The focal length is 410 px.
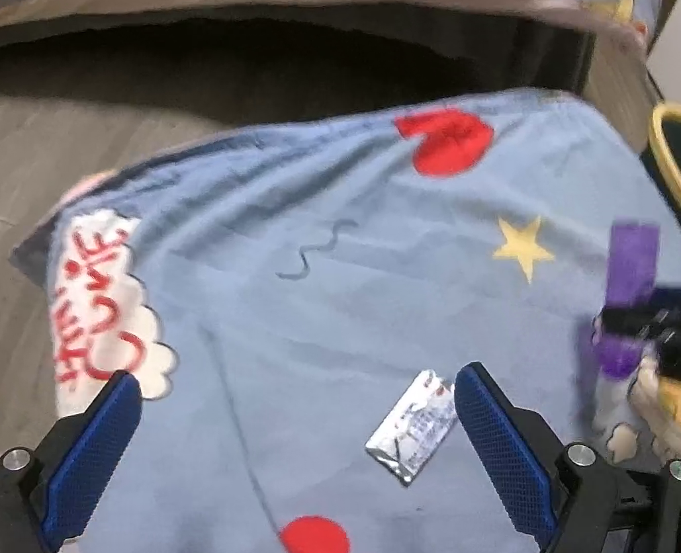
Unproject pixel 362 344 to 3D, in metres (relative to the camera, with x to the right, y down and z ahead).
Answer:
(0.013, 0.039, 0.228)

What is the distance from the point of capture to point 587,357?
0.238 m

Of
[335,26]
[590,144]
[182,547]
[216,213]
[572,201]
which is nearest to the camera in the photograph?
[182,547]

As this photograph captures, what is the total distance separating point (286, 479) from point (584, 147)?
1.214 ft

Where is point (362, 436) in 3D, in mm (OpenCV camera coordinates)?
(13, 84, 203)

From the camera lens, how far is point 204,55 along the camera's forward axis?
68.1 cm

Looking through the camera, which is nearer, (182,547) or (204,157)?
(182,547)

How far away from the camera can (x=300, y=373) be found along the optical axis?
215mm

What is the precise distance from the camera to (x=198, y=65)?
66.8cm

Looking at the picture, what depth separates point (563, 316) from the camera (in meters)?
0.251

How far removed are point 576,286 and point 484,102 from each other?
0.582 feet

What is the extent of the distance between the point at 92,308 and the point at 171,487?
4.41 inches

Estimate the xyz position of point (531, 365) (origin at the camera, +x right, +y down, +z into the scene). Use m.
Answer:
(0.121, 0.056, 0.233)

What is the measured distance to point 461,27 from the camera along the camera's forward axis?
463 millimetres

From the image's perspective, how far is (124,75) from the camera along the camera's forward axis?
648mm

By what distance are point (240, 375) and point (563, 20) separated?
17.86 inches

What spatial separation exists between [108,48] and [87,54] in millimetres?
53

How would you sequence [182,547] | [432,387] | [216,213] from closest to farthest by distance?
[182,547]
[432,387]
[216,213]

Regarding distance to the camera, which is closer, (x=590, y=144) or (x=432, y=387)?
(x=432, y=387)

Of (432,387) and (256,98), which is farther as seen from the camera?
(256,98)

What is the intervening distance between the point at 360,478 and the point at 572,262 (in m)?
0.212

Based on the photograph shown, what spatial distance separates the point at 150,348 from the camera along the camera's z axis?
20.6 cm

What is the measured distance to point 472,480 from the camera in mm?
198
